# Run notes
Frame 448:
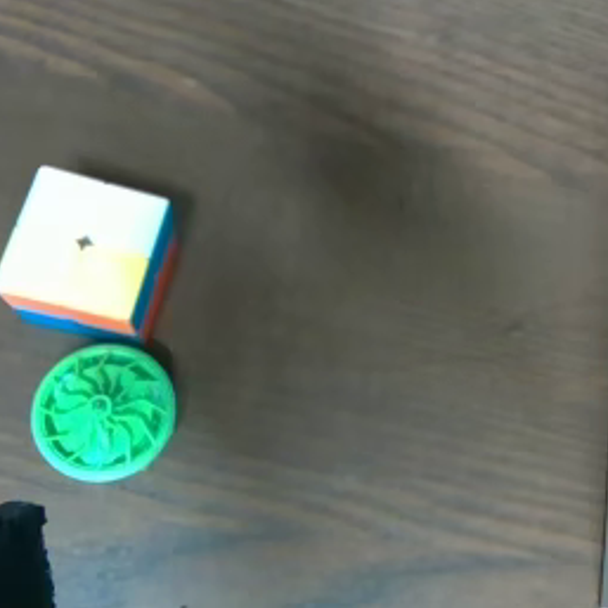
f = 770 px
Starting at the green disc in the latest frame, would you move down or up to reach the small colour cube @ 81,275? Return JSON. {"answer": "up"}
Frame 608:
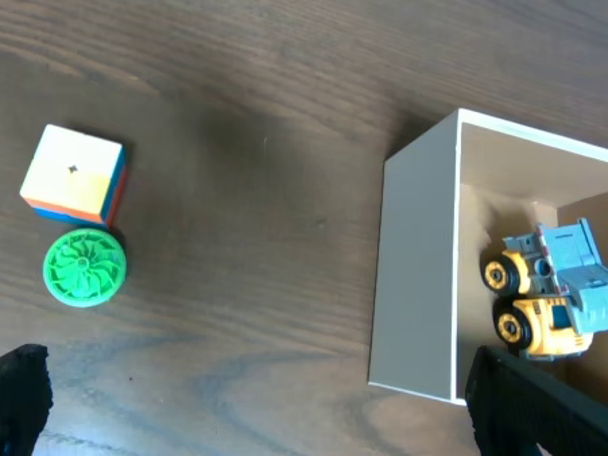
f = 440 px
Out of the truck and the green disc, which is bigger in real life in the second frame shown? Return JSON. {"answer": "truck"}
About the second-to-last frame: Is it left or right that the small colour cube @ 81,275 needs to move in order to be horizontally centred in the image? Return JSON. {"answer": "right"}
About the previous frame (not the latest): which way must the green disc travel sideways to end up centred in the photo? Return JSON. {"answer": "right"}
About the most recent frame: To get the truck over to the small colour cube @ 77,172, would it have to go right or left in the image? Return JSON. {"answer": "left"}
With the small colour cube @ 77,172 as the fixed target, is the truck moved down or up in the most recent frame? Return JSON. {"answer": "up"}
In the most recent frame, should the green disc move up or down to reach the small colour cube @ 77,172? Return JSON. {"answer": "up"}
